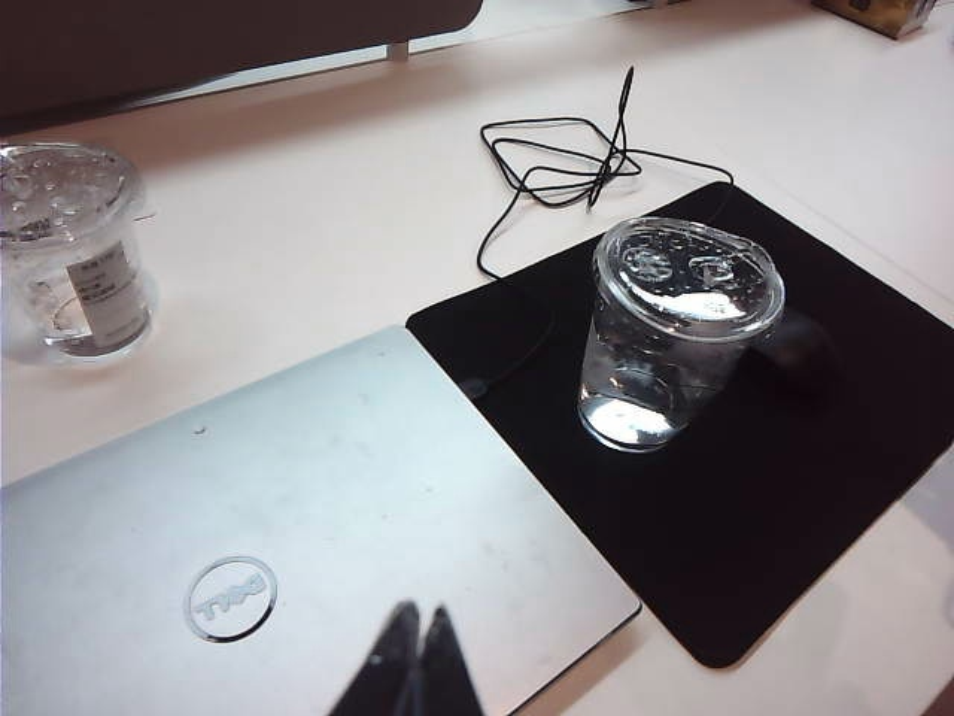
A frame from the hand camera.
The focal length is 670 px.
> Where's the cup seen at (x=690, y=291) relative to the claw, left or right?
right
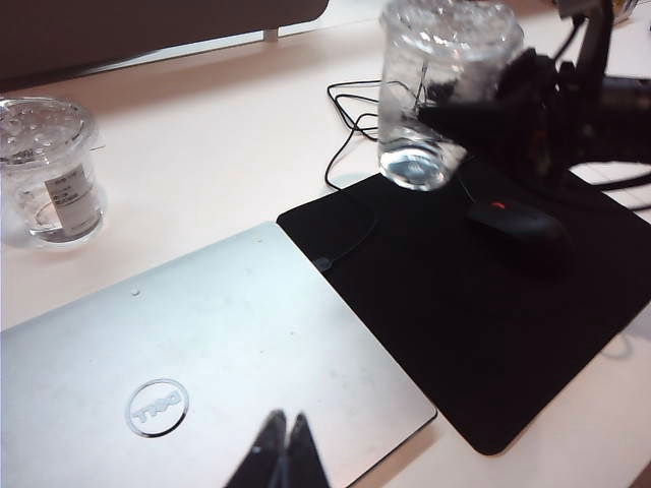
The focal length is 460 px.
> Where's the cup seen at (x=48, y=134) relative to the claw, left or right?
left
